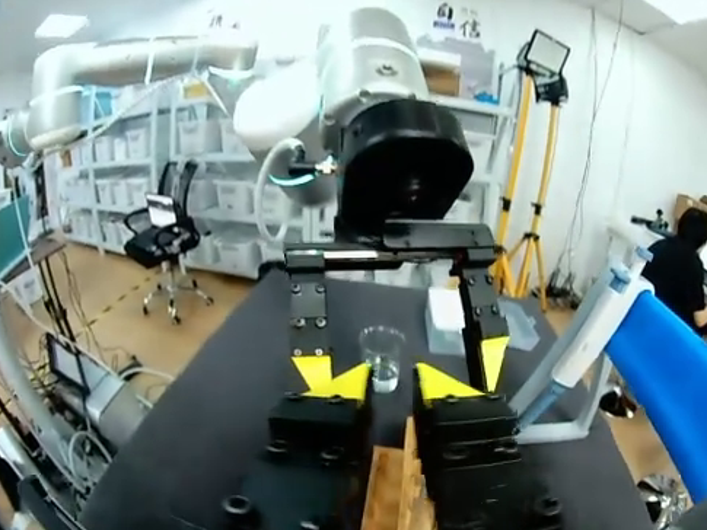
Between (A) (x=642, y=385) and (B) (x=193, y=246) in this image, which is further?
(B) (x=193, y=246)

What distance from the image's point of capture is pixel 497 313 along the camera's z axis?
175mm

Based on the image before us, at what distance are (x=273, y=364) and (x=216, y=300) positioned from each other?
5.768 feet

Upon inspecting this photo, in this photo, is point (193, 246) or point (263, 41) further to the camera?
point (263, 41)

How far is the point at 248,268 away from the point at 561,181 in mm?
2501

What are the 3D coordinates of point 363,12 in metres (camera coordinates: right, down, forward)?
(0.000, -0.272, 0.250)

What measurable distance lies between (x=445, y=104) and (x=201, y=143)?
1.611 meters

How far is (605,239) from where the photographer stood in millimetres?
2043

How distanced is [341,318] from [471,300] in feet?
1.496

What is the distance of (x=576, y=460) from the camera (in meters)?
0.271

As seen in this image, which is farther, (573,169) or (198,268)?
(198,268)

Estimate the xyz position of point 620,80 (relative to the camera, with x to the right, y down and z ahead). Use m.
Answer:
(2.174, -1.567, 1.478)

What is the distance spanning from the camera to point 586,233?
6.785 feet

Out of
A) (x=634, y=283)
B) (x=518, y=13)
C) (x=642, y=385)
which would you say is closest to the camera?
(x=642, y=385)

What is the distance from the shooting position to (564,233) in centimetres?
211.4

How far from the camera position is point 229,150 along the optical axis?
6.163 feet

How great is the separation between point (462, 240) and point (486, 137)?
5.485 ft

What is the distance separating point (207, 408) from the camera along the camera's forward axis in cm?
37.6

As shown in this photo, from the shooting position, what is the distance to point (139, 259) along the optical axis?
5.121 feet

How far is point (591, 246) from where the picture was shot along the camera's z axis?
2.099m

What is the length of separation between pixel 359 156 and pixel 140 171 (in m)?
3.162

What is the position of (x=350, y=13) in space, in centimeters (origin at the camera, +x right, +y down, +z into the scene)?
(-1.4, -27.4, 25.5)

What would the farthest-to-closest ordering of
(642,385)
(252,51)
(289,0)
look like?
1. (289,0)
2. (252,51)
3. (642,385)
